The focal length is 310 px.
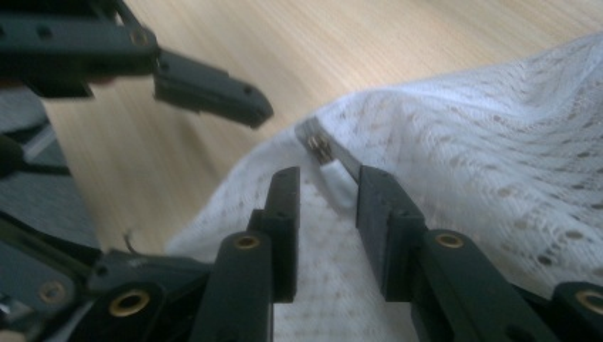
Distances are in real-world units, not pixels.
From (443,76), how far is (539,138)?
4.7 centimetres

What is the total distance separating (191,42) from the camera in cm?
16.8

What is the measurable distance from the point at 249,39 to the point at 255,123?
6.7cm

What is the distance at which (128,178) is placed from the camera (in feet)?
0.505

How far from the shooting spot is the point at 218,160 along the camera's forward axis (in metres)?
0.144

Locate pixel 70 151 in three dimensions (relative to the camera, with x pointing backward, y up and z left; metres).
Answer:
(-0.169, 0.010, 0.127)

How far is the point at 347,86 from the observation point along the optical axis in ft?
0.452

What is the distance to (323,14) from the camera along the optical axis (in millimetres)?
151

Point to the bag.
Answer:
(482, 156)

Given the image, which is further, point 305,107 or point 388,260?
point 305,107

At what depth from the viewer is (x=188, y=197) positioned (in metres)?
0.143

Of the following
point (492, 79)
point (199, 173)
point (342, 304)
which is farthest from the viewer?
point (199, 173)

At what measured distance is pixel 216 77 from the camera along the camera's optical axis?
0.103 metres

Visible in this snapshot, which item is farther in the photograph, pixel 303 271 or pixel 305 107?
pixel 305 107

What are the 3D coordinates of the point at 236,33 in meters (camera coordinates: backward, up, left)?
(-0.162, 0.072, 0.034)

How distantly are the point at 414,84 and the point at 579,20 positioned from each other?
6.7cm

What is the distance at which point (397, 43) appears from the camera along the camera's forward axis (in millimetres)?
138

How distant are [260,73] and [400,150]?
0.085m
